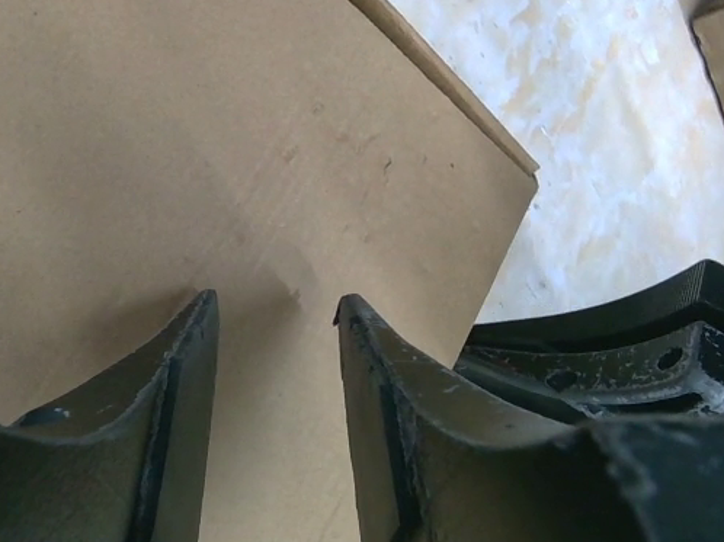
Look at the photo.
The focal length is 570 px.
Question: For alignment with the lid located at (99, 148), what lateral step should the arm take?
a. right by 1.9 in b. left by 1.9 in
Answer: b

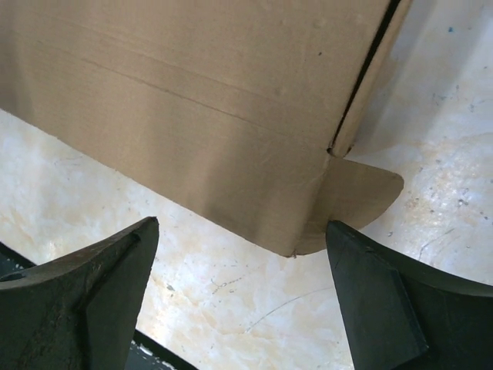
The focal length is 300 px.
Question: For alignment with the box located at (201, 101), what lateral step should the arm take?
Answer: left by 0.7 in

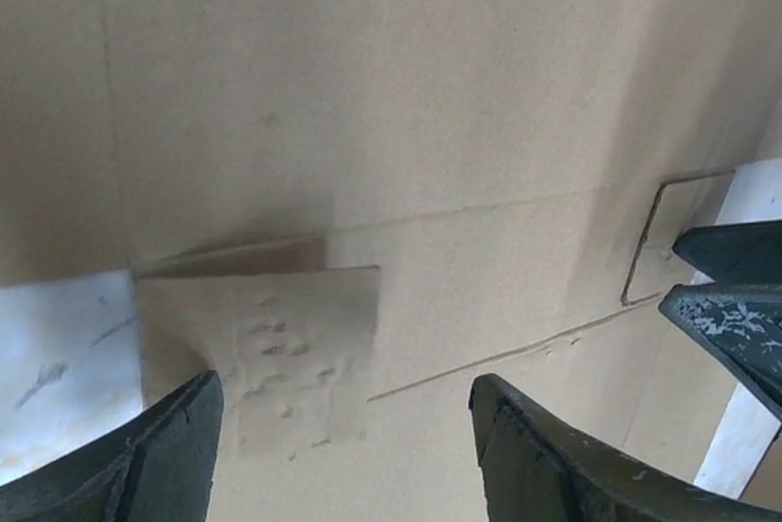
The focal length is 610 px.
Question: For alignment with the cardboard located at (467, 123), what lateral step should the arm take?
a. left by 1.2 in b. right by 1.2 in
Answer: b

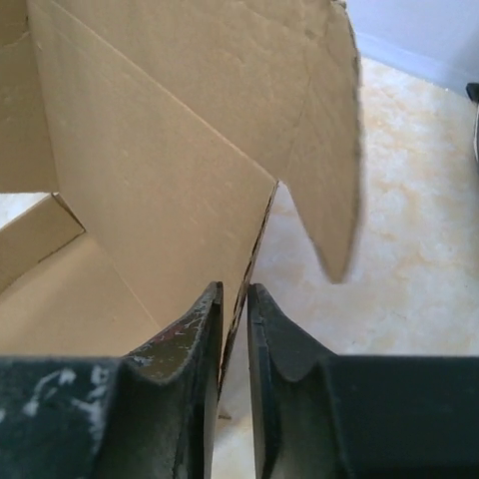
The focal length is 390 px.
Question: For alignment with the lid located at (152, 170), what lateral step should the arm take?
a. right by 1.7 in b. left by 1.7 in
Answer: b

